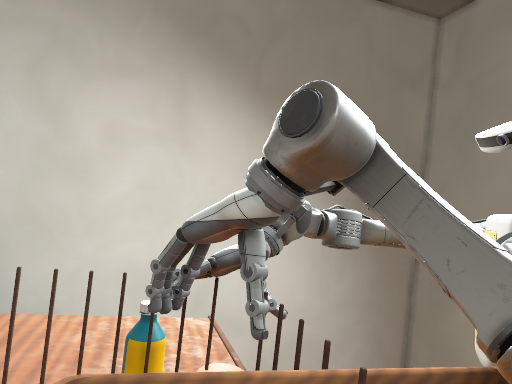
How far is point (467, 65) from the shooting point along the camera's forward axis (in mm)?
2381

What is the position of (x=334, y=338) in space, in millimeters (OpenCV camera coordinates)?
(488, 911, 2440)

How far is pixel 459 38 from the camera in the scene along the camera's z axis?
8.100 ft

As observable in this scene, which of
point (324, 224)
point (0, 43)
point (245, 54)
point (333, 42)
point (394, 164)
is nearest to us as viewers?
point (394, 164)

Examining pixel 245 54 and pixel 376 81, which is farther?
pixel 376 81

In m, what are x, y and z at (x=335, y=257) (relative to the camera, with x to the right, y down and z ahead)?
(0.494, 0.407, 2.437)

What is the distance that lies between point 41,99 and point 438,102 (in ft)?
7.725

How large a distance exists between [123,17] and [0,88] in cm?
69.9

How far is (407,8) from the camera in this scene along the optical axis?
256.4 centimetres

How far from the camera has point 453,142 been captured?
241.5 cm

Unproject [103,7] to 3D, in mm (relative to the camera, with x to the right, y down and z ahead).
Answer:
(-788, -954, 2027)

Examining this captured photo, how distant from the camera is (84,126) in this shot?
200.5cm

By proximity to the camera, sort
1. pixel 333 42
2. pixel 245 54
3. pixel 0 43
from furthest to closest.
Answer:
pixel 333 42
pixel 245 54
pixel 0 43

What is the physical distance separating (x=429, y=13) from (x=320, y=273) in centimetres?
185.1

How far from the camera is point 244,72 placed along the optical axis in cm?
225.4

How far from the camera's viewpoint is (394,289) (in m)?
2.567

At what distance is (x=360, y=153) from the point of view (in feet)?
1.202

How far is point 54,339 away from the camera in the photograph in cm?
93.1

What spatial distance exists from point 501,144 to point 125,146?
1754mm

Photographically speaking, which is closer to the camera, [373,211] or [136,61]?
[373,211]

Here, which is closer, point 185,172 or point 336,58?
point 185,172

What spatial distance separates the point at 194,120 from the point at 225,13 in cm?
63.8

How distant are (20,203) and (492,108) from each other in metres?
2.532
